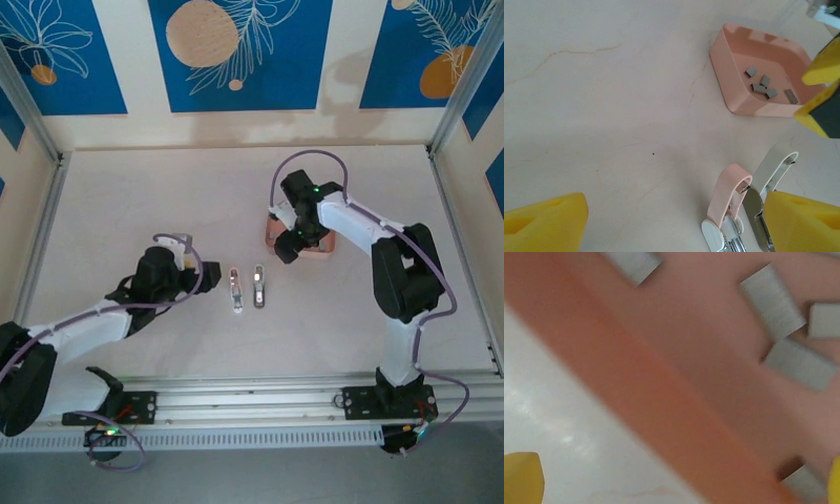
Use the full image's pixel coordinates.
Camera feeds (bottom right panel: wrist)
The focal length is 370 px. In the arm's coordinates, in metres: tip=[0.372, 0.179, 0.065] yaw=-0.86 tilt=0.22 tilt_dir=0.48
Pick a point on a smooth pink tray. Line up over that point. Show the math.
Smooth pink tray: pixel (617, 328)
Where the gripper would land: (683, 438)
Gap right in the image ~ -0.022 m
Gap up in the image ~ 0.027 m
Image right, in the arm's axes = (cos(yaw), sin(yaw)) = (cos(-0.86), sin(-0.86)) = (0.652, -0.758)
Image up, in the arm's axes = (-sin(yaw), cos(yaw)) = (0.758, 0.652)
Move = gap right * image right + gap up * image up = -0.022 * (0.652, -0.758) + 0.027 * (0.758, 0.652) = (0.006, 0.034) m
Goal = tip + move = (0.372, 0.179) + (0.006, 0.034) = (0.378, 0.213) m
Length of the move = sqrt(0.006**2 + 0.034**2) = 0.035 m
Lined up before the move (within 0.02 m)? 0.035 >= 0.02, so no
